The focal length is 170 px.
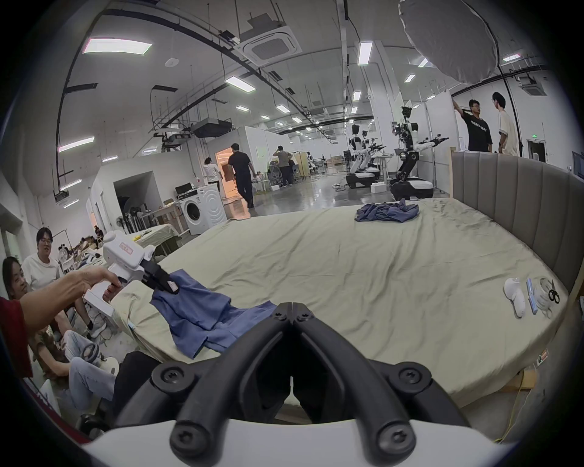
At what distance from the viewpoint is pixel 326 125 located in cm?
657.8

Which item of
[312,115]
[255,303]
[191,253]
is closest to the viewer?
[255,303]

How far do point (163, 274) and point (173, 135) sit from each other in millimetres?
8106

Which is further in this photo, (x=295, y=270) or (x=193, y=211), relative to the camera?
(x=193, y=211)

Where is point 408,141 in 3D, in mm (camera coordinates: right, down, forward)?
(1748, -1379, 1964)

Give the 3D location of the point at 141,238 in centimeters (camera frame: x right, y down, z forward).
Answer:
(-156.8, 4.3, 135.4)

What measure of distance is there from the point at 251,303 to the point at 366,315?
0.30m

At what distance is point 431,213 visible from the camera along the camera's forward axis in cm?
75.1

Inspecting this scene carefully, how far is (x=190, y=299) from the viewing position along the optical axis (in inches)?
14.35

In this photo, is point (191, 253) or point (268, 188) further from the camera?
point (268, 188)

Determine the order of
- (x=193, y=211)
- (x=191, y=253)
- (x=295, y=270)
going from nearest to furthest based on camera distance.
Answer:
(x=295, y=270) < (x=191, y=253) < (x=193, y=211)

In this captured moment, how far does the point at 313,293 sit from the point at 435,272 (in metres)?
0.37

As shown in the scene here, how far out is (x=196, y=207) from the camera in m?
2.82

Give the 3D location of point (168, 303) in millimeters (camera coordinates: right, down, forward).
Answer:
(-295, 167, 323)

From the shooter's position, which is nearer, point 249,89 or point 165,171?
point 249,89

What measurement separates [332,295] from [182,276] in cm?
39.8

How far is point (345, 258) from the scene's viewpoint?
1.901ft

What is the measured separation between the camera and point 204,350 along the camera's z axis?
1.019ft

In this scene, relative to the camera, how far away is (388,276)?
0.44 meters

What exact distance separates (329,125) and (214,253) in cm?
774.3

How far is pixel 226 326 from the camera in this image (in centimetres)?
35.9

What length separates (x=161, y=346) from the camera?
31.3 centimetres

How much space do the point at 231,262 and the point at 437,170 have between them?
3745 millimetres
